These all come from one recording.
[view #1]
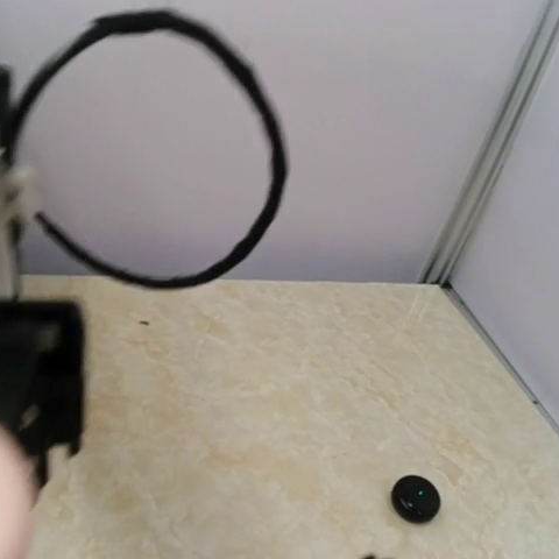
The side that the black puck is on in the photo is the right.
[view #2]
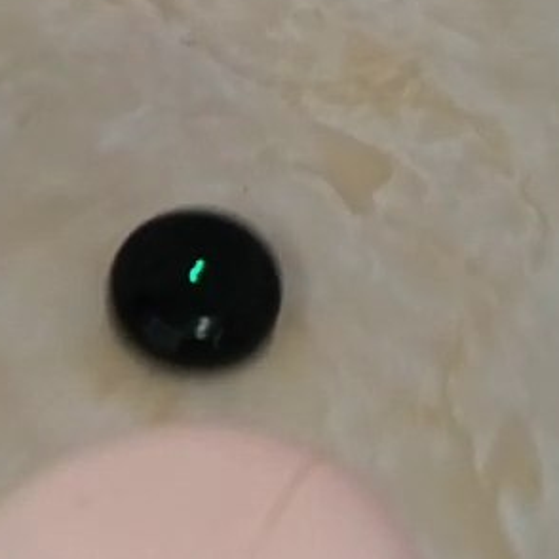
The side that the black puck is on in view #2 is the left.
